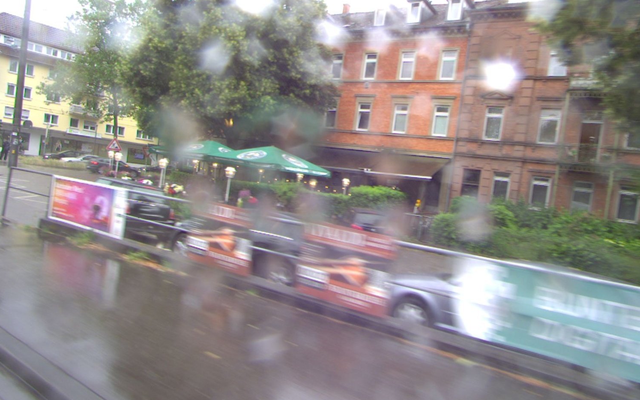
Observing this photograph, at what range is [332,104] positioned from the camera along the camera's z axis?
2849 centimetres

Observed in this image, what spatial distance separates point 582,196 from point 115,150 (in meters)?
27.2

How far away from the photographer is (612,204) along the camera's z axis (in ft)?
67.5

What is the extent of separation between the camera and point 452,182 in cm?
2539

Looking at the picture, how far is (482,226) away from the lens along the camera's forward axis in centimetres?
1844

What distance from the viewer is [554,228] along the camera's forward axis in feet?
64.9

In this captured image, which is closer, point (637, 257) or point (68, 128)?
point (637, 257)

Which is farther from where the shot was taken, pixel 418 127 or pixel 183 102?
pixel 418 127

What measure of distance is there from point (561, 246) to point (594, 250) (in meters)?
1.15

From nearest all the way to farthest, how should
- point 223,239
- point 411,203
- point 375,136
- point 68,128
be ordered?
point 223,239, point 411,203, point 375,136, point 68,128

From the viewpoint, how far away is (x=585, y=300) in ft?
11.0

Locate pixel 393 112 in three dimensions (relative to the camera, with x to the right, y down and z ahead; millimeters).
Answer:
(4962, -5566, 27786)

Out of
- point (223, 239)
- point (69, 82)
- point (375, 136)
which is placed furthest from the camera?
point (69, 82)

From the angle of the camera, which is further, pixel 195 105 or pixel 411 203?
pixel 411 203

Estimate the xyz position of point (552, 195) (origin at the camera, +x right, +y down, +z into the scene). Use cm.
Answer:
(1278, -22, 2218)

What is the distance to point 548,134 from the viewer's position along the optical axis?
27.1m

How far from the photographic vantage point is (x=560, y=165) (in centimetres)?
2080

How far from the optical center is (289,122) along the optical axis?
26048mm

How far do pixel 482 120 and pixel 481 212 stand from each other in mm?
6740

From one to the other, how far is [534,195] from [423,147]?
713cm

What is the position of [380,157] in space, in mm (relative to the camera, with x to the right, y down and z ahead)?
(3940, -2632, 26957)

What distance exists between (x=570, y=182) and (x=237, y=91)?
18.6 m

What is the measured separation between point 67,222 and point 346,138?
2303 cm
